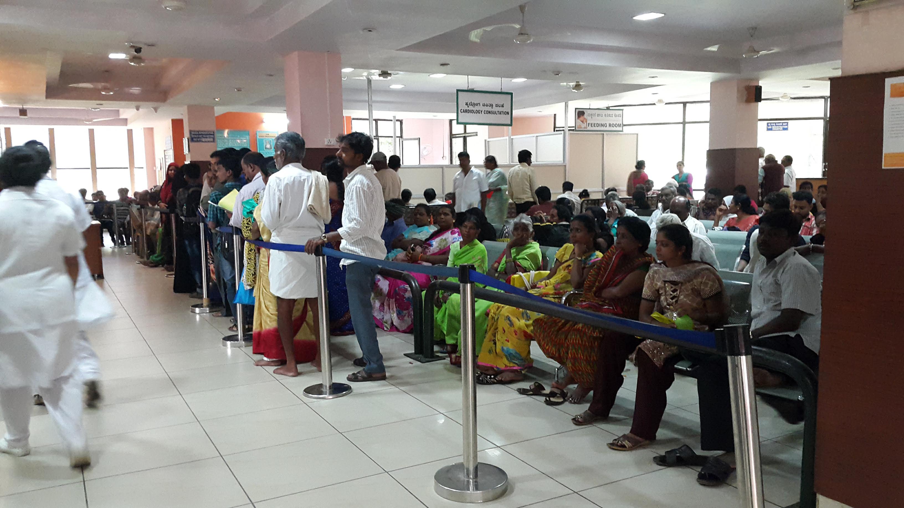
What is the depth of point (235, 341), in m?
5.246
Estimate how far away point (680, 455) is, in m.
2.934
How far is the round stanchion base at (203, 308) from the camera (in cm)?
655.5
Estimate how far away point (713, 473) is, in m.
2.764
